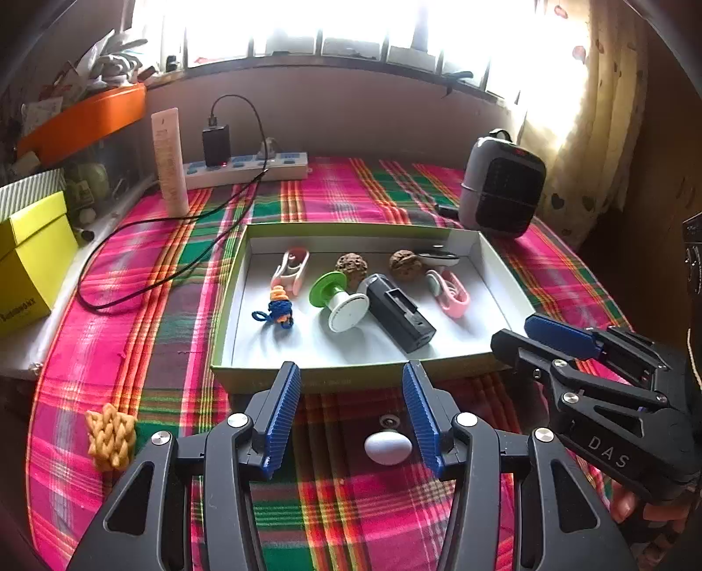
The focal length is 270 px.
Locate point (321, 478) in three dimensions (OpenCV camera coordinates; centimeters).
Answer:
(-1.7, 10.3, 13.0)

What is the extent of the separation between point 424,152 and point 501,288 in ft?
1.55

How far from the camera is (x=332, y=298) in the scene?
0.20m

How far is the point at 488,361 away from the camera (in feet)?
0.55

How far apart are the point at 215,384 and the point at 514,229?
1.272 feet

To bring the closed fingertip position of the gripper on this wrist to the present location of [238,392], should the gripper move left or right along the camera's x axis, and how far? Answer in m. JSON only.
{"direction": "left", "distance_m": 0.070}

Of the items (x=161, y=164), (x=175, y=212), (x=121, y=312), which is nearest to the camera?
(x=121, y=312)

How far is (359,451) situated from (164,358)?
15.5 cm

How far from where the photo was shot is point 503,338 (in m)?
0.13

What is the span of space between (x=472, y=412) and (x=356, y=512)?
0.10 meters

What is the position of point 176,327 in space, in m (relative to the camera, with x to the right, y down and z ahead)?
(-0.140, 0.024, 0.184)

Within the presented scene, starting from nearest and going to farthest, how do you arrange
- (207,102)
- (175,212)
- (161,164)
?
1. (161,164)
2. (175,212)
3. (207,102)

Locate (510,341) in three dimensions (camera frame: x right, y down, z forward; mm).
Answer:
(88, 24, 130)

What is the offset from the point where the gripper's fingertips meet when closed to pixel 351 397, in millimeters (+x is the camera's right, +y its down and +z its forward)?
(0, 29, 35)

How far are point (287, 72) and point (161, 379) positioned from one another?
1.818 feet

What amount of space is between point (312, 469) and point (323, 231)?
197mm

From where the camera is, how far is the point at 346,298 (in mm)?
178

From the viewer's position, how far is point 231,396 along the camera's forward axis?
6.09 inches

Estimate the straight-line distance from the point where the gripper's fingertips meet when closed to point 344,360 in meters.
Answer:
0.05

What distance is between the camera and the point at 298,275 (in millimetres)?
213

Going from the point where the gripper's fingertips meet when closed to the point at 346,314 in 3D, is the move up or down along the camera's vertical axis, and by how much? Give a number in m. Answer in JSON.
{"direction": "up", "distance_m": 0.024}

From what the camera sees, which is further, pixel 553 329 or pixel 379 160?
pixel 379 160

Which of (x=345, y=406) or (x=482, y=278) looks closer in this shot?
(x=345, y=406)

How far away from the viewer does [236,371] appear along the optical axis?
13.5cm

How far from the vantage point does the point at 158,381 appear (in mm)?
152

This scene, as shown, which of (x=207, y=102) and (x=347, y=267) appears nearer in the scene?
(x=347, y=267)

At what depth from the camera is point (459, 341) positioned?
0.677ft
